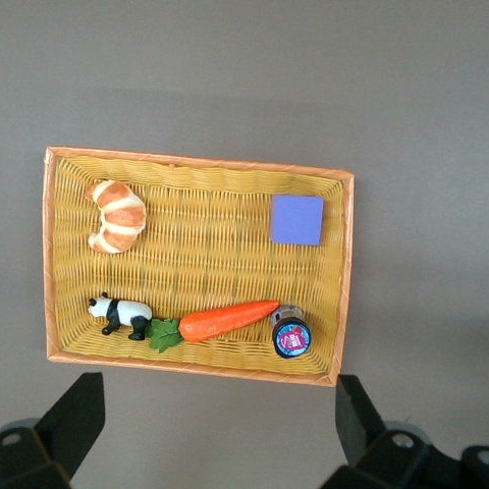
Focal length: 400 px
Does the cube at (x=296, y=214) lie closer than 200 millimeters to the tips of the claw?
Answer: No.
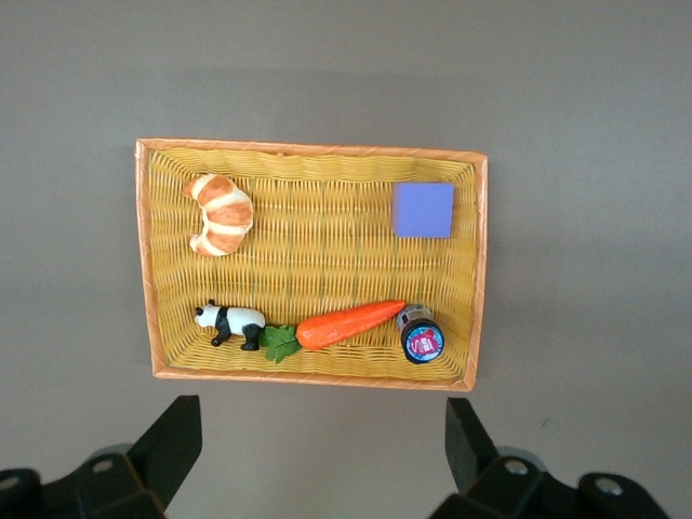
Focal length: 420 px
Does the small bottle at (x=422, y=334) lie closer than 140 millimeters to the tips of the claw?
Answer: No.
